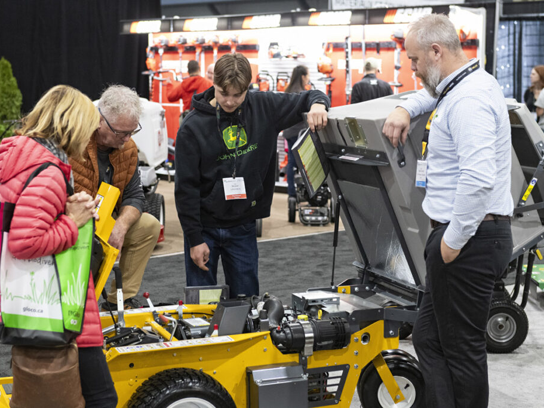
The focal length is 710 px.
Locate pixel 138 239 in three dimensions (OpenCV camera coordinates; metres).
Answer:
(-0.79, 0.21, 4.24)

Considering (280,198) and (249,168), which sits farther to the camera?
(280,198)

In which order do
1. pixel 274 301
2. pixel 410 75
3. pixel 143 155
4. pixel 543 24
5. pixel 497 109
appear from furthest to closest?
pixel 543 24 > pixel 410 75 > pixel 143 155 > pixel 274 301 > pixel 497 109

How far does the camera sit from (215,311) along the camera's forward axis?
3.07 metres

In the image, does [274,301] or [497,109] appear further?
[274,301]

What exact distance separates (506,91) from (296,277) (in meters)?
7.88

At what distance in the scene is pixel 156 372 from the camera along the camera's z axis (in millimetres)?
2686

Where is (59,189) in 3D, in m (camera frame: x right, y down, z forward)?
(-0.63, -0.04, 2.10)

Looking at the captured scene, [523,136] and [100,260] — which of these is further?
[523,136]

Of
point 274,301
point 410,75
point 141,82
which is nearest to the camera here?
point 274,301

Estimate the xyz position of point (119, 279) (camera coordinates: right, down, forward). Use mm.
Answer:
(-665, 330, 3101)

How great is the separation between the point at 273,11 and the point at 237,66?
16.2 meters

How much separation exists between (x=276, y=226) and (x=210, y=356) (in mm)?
5348

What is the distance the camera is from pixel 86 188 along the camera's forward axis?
333 centimetres

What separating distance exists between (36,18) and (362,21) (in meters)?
7.74

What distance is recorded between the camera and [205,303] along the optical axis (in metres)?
3.36

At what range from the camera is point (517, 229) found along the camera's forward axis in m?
3.68

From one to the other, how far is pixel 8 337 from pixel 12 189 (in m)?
0.44

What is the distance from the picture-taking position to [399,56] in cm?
987

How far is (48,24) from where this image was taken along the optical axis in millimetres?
14506

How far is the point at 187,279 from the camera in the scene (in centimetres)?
353

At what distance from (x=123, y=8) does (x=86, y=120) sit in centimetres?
1401

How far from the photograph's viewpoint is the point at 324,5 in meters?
18.2
